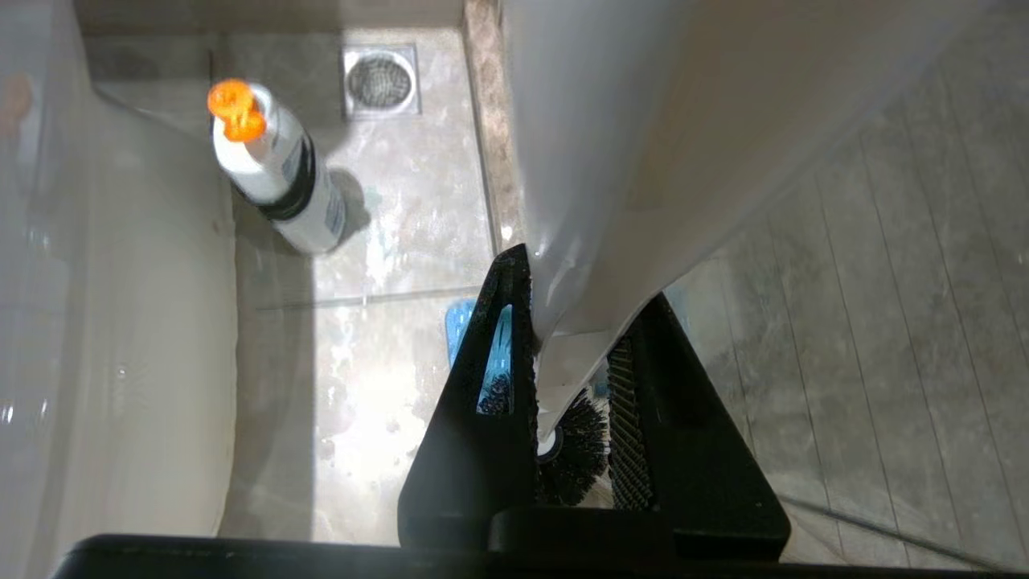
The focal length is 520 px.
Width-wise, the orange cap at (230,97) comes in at 2.8cm.
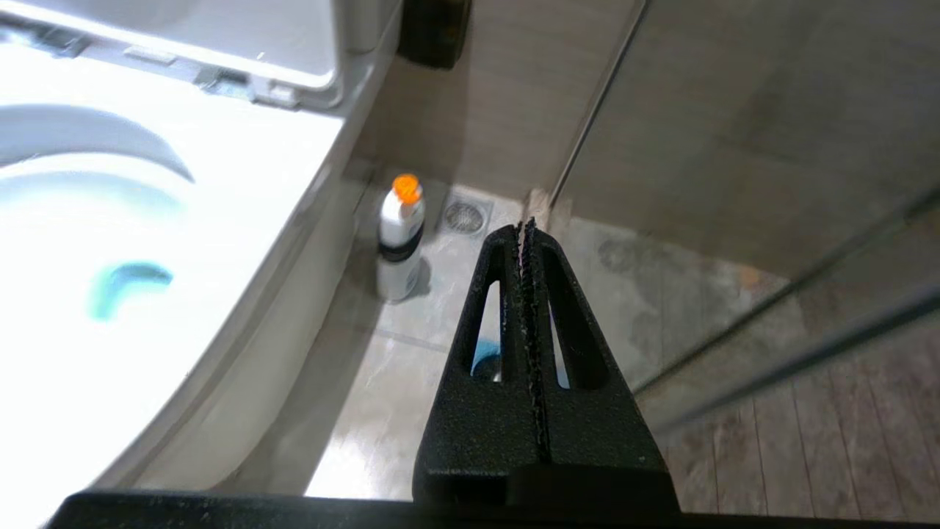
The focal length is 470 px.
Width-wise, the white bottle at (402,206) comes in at 6.3cm.
